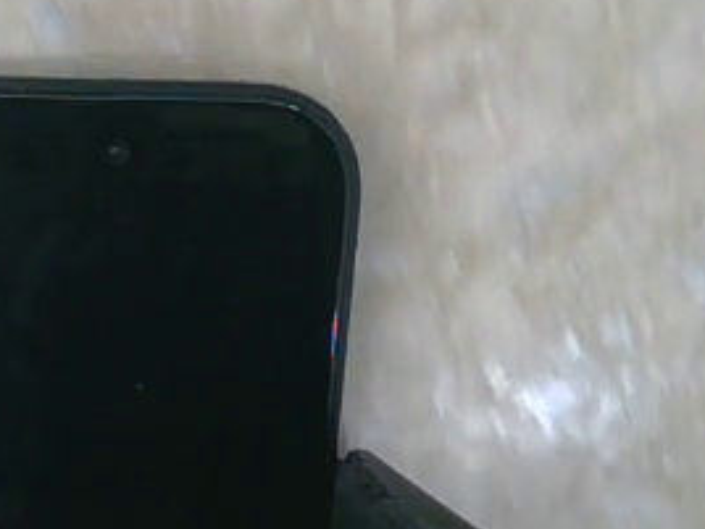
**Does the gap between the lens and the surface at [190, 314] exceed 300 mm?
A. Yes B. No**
B. No

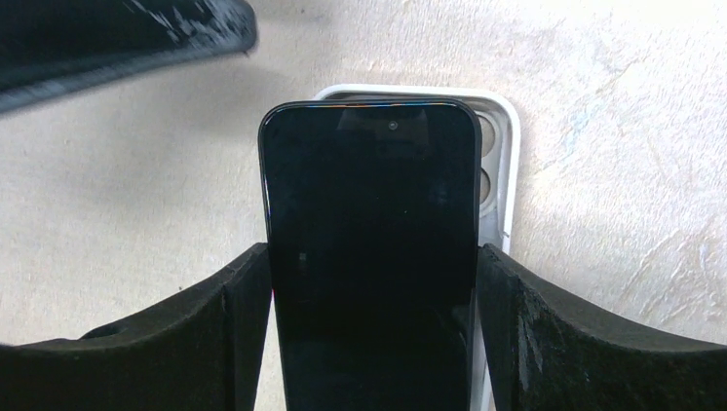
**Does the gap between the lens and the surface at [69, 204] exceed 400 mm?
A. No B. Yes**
A. No

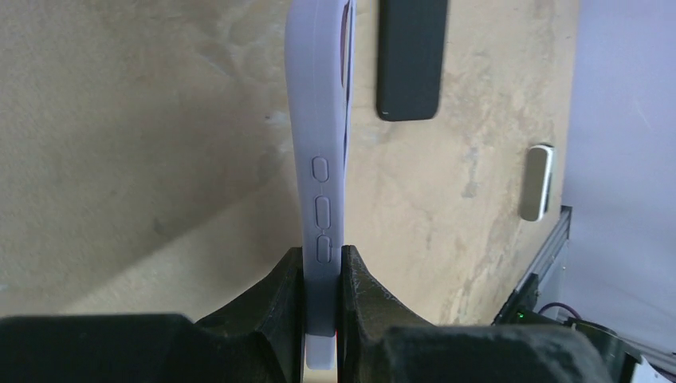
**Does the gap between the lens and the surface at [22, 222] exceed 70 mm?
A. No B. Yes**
B. Yes

